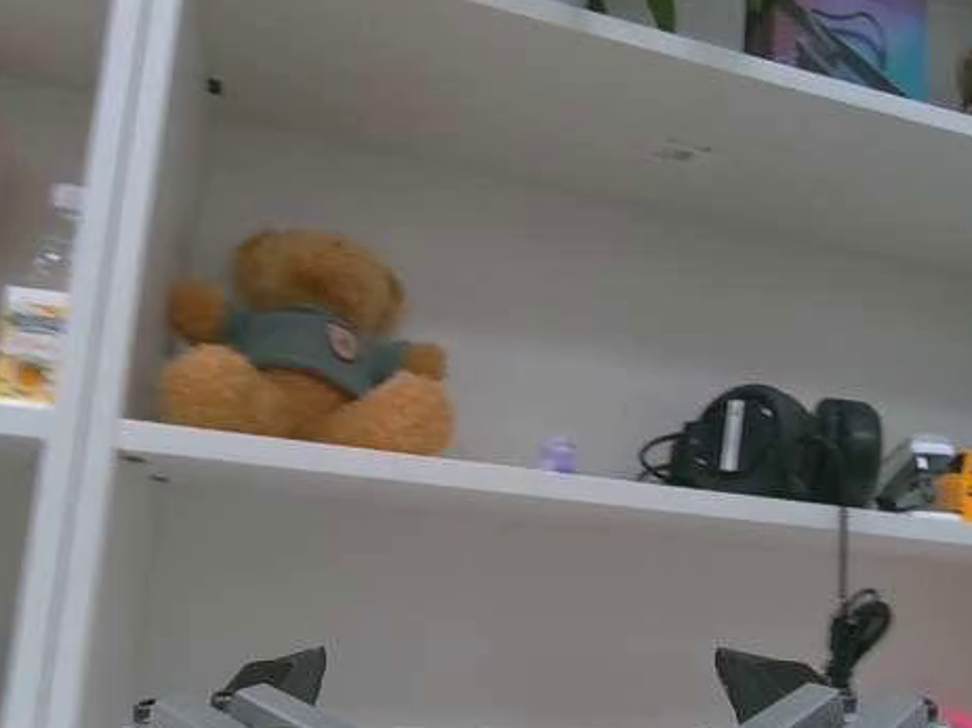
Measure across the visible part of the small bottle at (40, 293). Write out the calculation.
Real size ≈ 3.9 cm
Edges: (4, 288), (69, 298)
Size in pixels = √((69 − 4)² + (298 − 288)²) = 66 px
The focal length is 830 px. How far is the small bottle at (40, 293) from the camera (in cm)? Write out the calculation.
Distance from the camera = focal length × real size ÷ size in pixels = 830 × 3.9 ÷ 66 = 49.0 cm
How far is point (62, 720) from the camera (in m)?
0.464
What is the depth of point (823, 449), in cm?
62.4
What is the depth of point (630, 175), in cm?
79.8
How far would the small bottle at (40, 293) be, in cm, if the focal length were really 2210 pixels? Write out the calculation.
Distance from the camera = focal length × real size ÷ size in pixels = 2210 × 3.9 ÷ 66 = 130.6 cm
